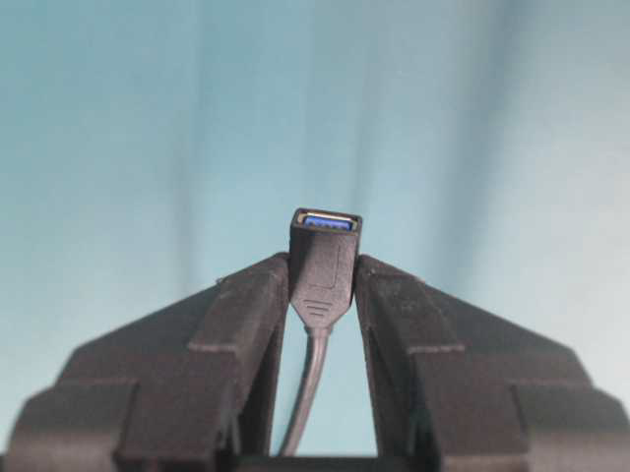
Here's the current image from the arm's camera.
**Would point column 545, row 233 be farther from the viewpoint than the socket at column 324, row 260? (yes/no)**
Yes

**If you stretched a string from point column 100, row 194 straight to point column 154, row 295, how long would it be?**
Measured in 3D, the distance from point column 100, row 194 to point column 154, row 295 is 0.043 metres.

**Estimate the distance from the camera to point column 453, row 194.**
The distance from the camera to point column 453, row 194 is 0.238 metres.

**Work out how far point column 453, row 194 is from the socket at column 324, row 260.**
The distance of point column 453, row 194 from the socket at column 324, row 260 is about 0.101 metres.

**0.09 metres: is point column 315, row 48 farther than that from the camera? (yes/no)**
Yes

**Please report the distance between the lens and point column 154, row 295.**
From the lens, point column 154, row 295 is about 0.238 metres away.

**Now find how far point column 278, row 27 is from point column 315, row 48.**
distance from point column 315, row 48 to point column 278, row 27 is roughly 0.015 metres

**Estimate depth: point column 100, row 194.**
Judging by eye, point column 100, row 194 is 0.224 metres from the camera.

